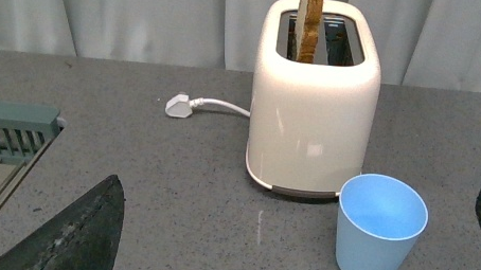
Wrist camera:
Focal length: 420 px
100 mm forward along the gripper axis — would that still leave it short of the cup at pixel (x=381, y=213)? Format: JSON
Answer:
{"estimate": true}
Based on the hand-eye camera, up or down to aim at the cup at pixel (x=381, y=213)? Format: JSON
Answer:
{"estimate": "down"}
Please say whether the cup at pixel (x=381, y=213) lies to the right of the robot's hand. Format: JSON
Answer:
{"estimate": true}
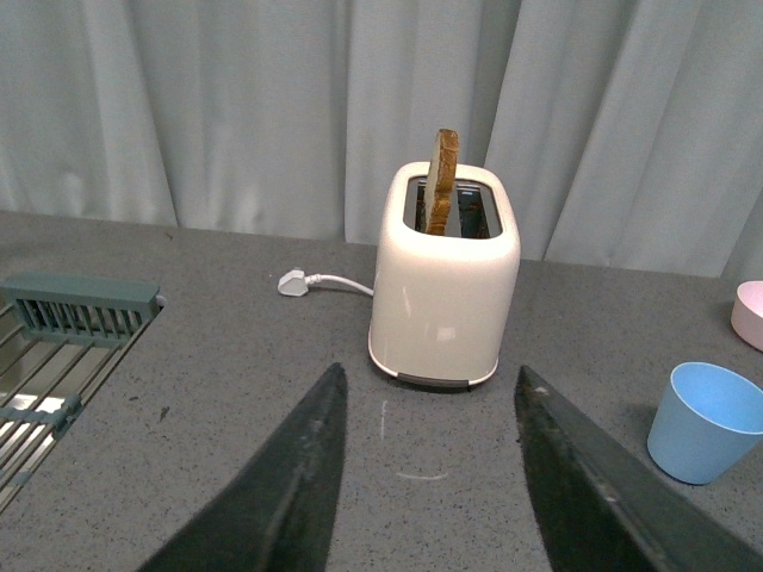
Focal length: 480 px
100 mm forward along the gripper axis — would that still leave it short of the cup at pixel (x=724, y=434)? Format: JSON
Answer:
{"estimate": true}
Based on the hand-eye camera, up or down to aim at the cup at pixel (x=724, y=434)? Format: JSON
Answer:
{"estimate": "down"}
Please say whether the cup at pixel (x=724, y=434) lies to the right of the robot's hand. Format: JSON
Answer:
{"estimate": true}
